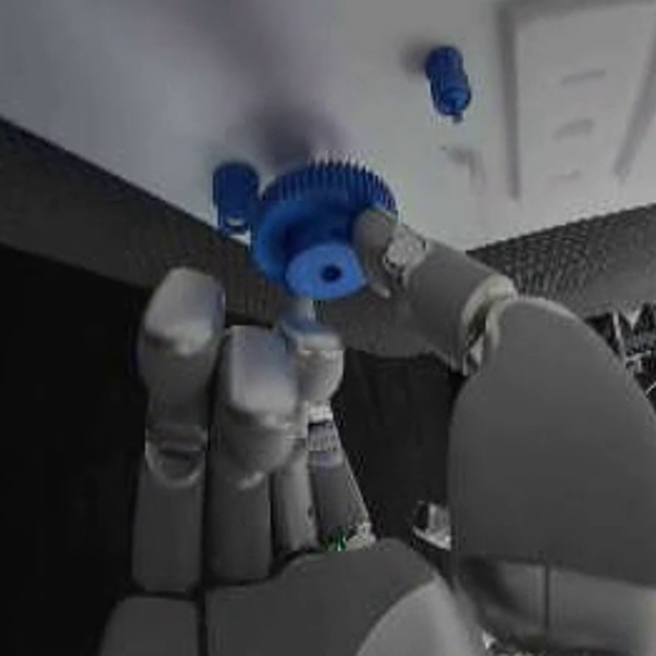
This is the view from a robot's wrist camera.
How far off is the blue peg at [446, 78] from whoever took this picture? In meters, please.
I'd estimate 0.094 meters.
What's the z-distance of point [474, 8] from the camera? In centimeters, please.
8.1 centimeters or so.
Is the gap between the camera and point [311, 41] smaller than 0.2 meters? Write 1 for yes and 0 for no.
1
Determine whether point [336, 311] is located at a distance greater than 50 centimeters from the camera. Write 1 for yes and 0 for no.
0
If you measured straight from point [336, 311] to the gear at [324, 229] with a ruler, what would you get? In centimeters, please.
Estimated: 25.1 centimeters.
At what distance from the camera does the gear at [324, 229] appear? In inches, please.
That's 4.8 inches.
